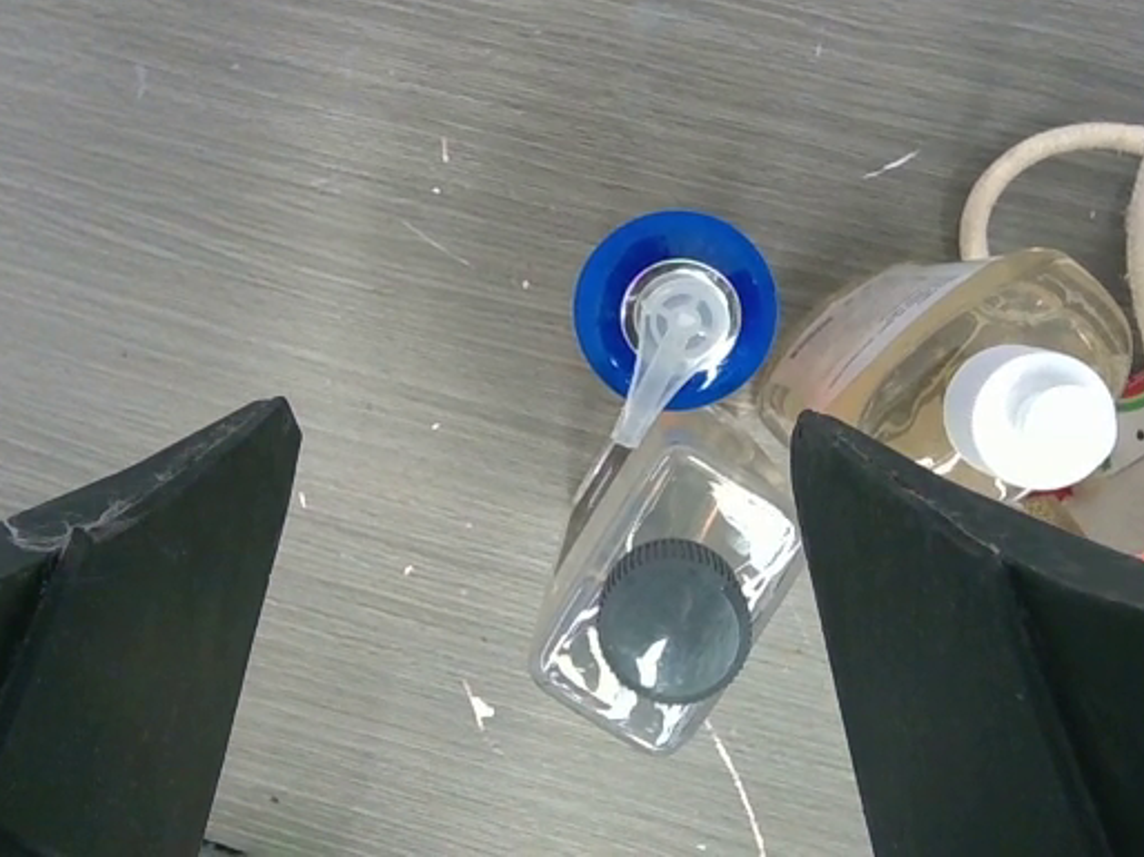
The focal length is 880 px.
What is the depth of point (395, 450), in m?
0.382
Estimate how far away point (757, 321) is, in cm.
23.6
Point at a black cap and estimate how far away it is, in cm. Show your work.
Location: (671, 590)
Endpoints: (674, 539), (674, 702)
Span in pixels = 702 - 539 = 163 px
Actual span ≈ 3.6 cm
Depth = focal length × actual span / span in pixels = 880 × 3.6 / 163 = 19.4 cm
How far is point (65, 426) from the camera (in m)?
0.396
